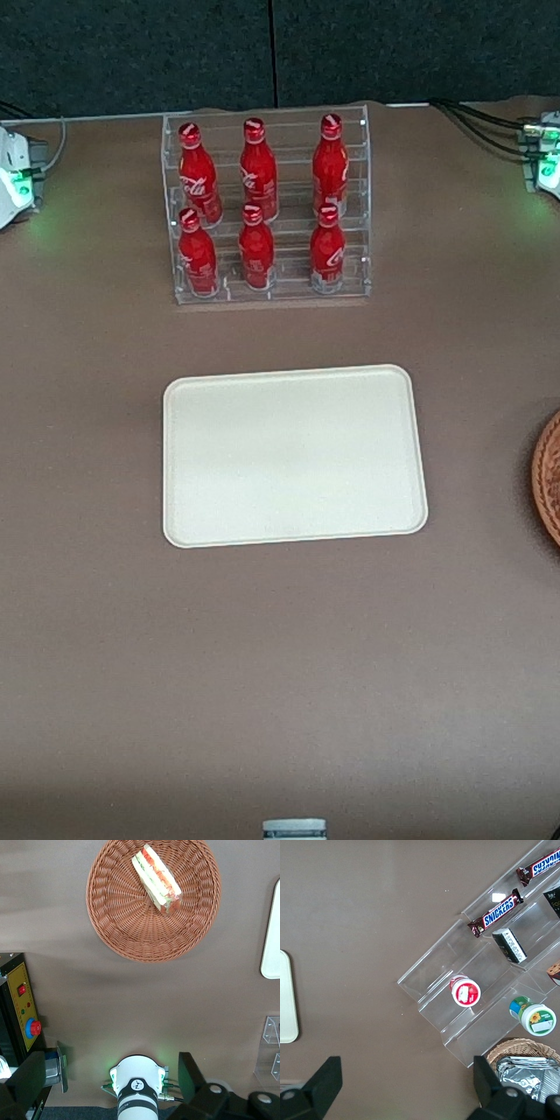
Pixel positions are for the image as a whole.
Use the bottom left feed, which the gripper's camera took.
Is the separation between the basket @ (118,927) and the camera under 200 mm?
no

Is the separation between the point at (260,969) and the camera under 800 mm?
yes

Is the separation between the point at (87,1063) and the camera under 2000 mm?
yes

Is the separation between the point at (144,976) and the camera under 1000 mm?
yes

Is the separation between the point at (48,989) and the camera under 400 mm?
no

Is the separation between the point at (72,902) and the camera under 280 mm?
no

